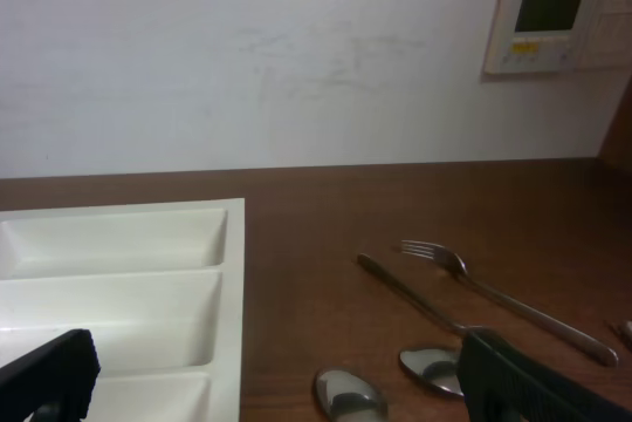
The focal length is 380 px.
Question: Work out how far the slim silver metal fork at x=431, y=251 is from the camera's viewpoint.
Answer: 409 millimetres

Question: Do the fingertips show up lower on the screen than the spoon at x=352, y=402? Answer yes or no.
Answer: No

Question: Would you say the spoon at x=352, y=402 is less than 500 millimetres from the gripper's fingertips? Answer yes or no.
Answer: Yes

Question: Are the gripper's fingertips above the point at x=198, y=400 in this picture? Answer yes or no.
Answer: Yes

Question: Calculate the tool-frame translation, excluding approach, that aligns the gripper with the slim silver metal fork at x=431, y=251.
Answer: Right: 169 millimetres, then down: 140 millimetres

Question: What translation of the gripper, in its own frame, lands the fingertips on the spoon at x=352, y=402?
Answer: Right: 55 millimetres, then down: 160 millimetres, then forward: 112 millimetres

